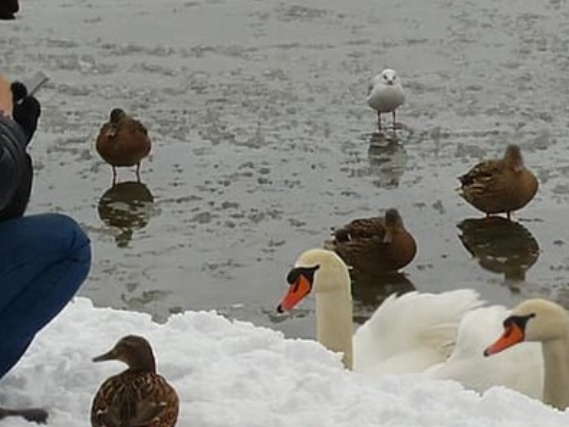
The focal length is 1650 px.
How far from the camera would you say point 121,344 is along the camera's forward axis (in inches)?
208

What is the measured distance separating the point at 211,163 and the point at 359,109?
161 centimetres

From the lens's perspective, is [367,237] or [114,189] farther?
[114,189]

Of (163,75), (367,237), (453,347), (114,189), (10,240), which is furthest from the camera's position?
(163,75)

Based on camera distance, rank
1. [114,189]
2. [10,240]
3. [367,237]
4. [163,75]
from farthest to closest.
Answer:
[163,75]
[114,189]
[367,237]
[10,240]

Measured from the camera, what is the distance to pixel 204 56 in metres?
13.9

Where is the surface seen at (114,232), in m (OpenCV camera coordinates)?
(-1.02, 0.11, 9.90)

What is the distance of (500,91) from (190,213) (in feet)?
10.7

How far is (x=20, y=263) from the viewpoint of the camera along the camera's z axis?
194 inches

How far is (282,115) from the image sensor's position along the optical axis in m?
12.0

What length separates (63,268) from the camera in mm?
5030

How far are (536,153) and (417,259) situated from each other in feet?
5.99

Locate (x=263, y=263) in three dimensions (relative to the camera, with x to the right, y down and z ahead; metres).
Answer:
(-0.12, 0.28, 9.16)

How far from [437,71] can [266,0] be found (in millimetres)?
3134

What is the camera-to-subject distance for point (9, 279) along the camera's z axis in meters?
4.92

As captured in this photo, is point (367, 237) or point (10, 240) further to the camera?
point (367, 237)

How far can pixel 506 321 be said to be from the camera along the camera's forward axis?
6.98 m

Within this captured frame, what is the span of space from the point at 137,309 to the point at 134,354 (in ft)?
10.5

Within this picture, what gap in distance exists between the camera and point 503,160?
9895 millimetres

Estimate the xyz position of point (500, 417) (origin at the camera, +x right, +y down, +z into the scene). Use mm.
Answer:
(702, 663, 5331)

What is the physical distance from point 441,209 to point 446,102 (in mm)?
2260

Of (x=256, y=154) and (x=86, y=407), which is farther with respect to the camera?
(x=256, y=154)

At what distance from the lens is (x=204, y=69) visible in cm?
1351
